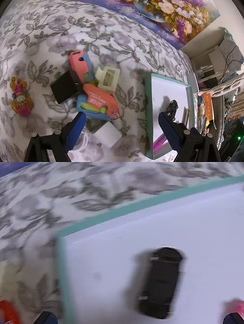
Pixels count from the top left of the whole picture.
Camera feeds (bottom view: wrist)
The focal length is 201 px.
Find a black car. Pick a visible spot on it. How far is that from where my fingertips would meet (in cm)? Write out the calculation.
Where the fingertips would meet: at (139, 310), depth ≈ 12.9 cm
Black car: at (160, 282), depth ≈ 18.9 cm
Ahead = object depth − fingertip depth = 18.9 − 12.9 = 6.0 cm
Right of the fingertips ≈ 2.1 cm
Down from the fingertips ≈ -1.0 cm
Distance = √(ahead² + right² + down²) = √(6.0² + 2.1² + (-1.0)²) = 6.4 cm
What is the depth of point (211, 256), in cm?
22.4
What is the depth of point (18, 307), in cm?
22.0
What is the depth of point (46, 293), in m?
0.226
